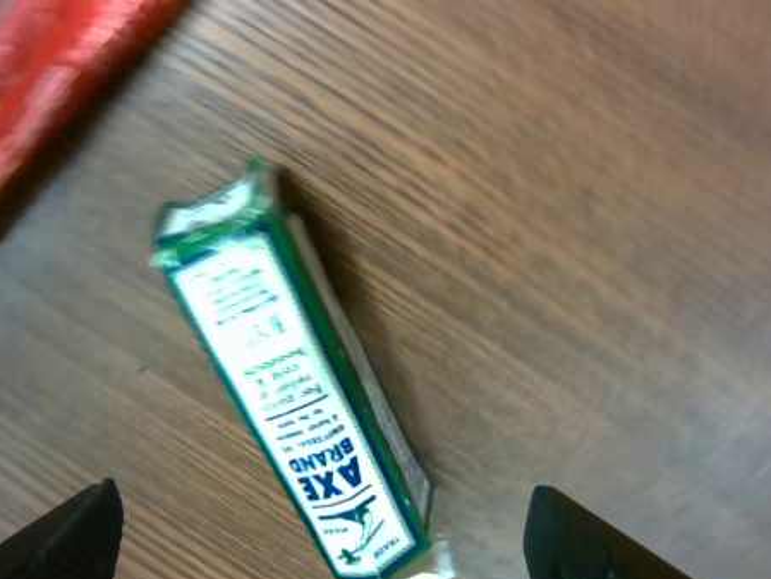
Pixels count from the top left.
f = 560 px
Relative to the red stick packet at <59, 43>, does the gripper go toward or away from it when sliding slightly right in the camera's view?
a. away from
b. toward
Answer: a
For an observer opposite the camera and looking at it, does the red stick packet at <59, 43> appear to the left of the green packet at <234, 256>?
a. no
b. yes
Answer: a
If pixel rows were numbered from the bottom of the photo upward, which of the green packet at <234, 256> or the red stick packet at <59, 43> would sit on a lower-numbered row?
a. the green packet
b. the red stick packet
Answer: a
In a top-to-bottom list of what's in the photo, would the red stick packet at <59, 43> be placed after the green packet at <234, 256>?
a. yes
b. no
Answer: b
